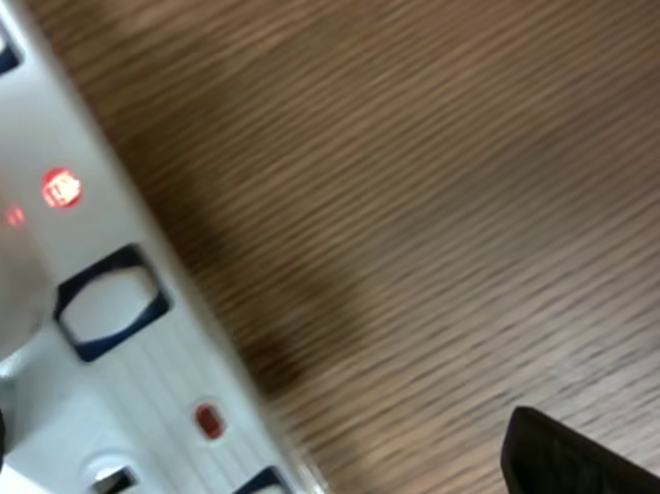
<question>what's the side-to-side gap from the fingers to the red light at pixel column 60, row 189
[1] left by 4cm
[2] right by 4cm</question>
<answer>1</answer>
<question>The red light at pixel column 60, row 189: still ahead of the fingertips after they advance 1cm in the direction they face?
[1] Yes
[2] No</question>
<answer>1</answer>
<question>vertical offset, wrist-cam image, gripper line to the red light at pixel column 60, row 189
[1] up by 4cm
[2] down by 4cm</question>
<answer>1</answer>
